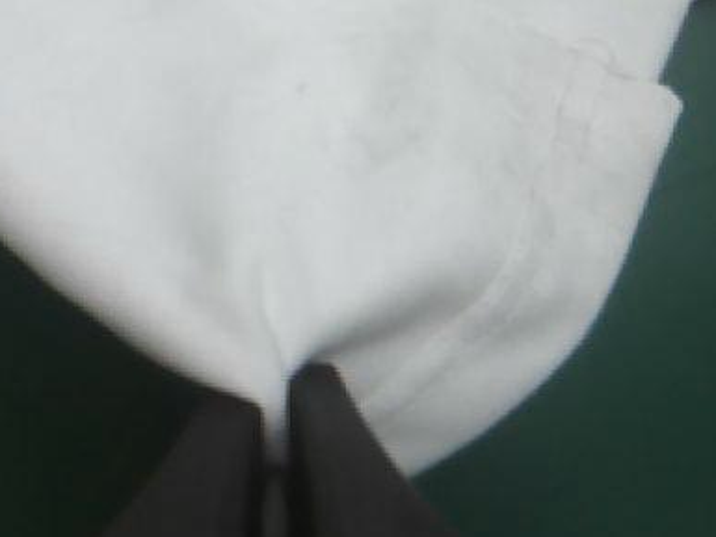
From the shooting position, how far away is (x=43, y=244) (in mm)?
141

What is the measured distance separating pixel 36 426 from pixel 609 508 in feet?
0.405

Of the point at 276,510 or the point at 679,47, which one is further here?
the point at 679,47

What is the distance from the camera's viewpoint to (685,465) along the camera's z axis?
0.702ft

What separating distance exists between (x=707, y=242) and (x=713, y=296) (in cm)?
1.2

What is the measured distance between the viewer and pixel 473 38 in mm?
195

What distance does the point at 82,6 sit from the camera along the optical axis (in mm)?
167

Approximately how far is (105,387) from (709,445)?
0.132 metres

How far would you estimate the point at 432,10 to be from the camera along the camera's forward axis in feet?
0.634

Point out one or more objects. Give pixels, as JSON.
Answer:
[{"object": "T-shirt", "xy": [300, 104]}]

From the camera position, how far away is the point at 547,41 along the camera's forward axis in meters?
0.200

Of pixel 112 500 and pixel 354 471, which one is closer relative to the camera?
pixel 354 471

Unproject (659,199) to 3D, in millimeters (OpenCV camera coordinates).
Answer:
(67, -16, 214)

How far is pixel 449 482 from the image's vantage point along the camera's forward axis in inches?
8.06

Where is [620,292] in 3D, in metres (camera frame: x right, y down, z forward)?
(0.058, 0.005, 0.212)

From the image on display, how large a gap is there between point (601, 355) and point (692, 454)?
29mm

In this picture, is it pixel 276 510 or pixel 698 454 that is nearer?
pixel 276 510

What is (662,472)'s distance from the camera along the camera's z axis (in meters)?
0.213
